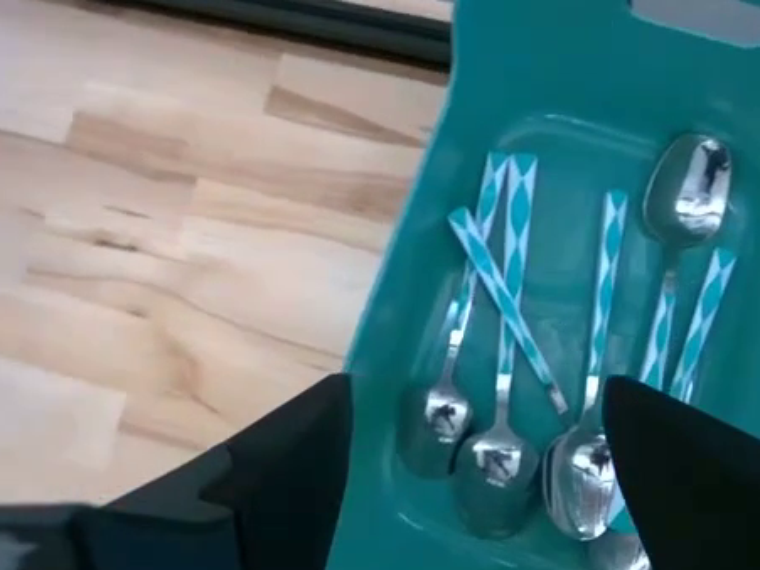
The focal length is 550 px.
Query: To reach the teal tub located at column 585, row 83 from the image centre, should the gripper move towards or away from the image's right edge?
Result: towards
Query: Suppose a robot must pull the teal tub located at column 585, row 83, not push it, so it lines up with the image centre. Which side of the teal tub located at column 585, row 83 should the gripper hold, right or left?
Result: left
